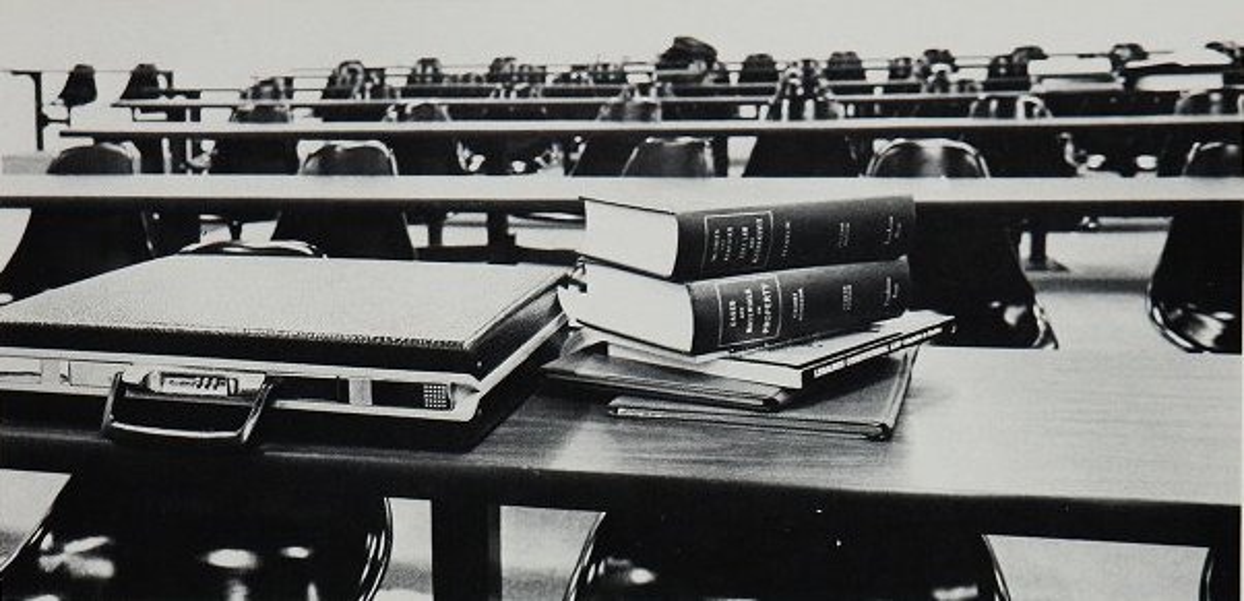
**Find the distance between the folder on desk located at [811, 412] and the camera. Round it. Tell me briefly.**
Estimated at 1.5 meters.

